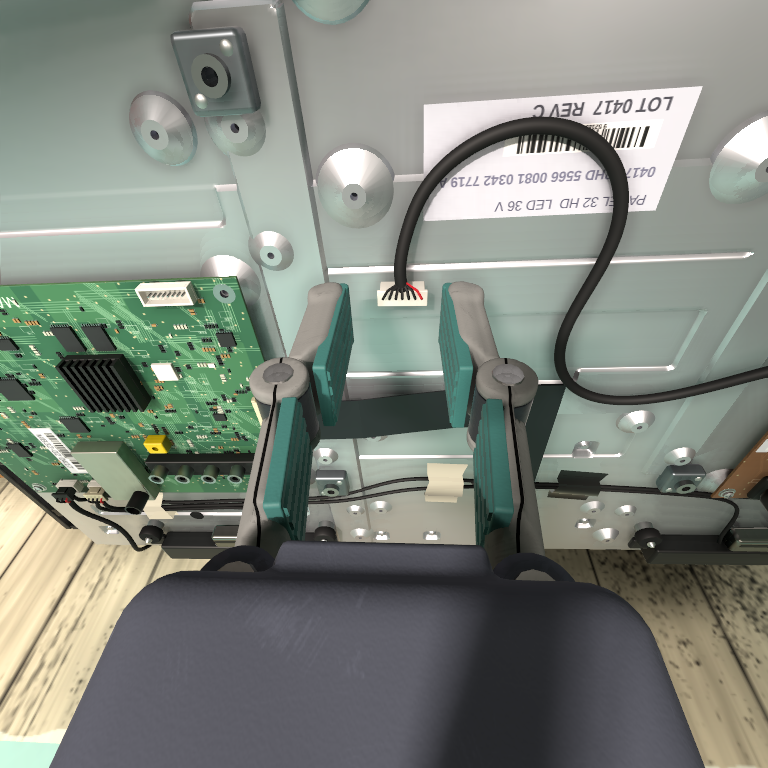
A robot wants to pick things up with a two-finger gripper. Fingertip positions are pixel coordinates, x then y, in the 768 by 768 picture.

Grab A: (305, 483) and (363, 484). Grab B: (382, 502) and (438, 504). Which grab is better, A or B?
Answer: A

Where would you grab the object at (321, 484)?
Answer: [[300, 478], [366, 479]]

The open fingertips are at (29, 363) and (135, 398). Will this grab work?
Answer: No

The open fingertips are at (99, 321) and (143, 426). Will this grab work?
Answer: Yes

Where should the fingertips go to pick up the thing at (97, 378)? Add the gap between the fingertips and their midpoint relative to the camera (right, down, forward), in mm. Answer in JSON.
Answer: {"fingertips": [[59, 381], [159, 379]], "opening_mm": 51, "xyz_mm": [-133, -2, 199]}

